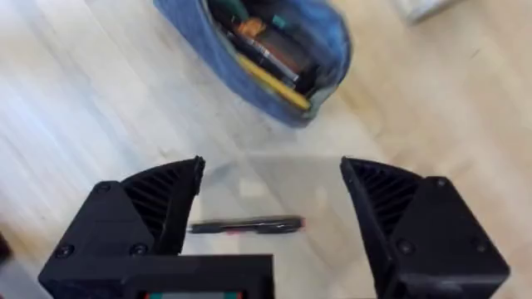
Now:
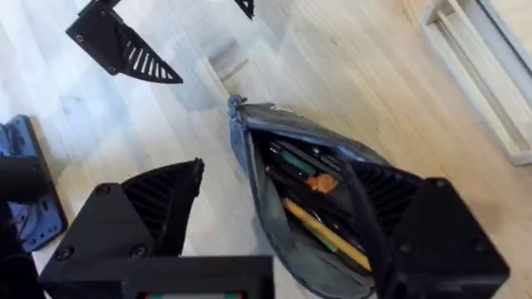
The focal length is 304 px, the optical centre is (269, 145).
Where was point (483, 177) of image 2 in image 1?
[387, 32]
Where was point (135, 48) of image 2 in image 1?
out of view
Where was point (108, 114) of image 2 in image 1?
out of view
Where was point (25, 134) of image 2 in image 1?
out of view
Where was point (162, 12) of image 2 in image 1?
out of view
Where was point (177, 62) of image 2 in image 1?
out of view
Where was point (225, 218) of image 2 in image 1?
[152, 84]
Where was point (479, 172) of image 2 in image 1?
[384, 28]
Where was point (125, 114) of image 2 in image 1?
out of view
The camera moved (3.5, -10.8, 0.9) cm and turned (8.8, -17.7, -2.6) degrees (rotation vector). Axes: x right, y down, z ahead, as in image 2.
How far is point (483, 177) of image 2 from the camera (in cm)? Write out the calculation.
In image 1: (387, 32)
Lens distortion: small
Without the rotation = (387, 32) rotated by (-8.8, 17.7, 2.6) degrees = (510, 75)
Shift in y = 75 - 177 = -102 px
Pixels from centre = 75 - 145 = -70 px
Depth = (focal length * move down - pixels from centre * move ahead) / shift = (304 * (-10.8) - (-70) * 0.9) / (-102) = (-3283.2 - (-63)) / (-102) = -3220.2 / (-102) = 31.6 cm
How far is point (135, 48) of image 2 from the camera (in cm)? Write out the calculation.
In image 1: out of view, so can't triangulate
Estimated depth ~ 29.6 cm
